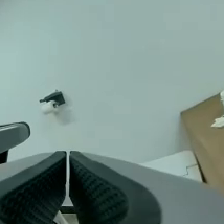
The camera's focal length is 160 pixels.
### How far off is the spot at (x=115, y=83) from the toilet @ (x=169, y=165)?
58.7cm.

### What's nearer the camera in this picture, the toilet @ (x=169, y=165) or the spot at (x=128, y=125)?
The toilet @ (x=169, y=165).

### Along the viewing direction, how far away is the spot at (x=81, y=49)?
105.0cm.

